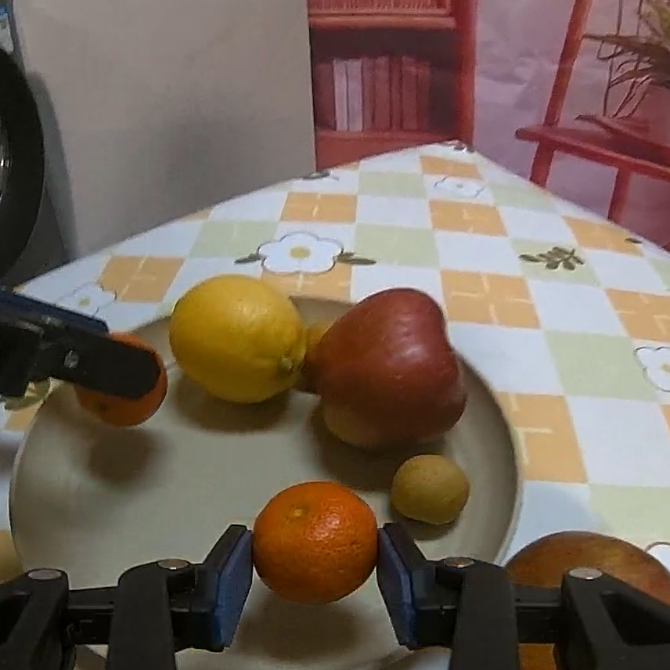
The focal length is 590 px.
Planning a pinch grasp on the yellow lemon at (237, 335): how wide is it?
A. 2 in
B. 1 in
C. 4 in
A. 2 in
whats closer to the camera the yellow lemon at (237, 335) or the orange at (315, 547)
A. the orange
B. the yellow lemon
A. the orange
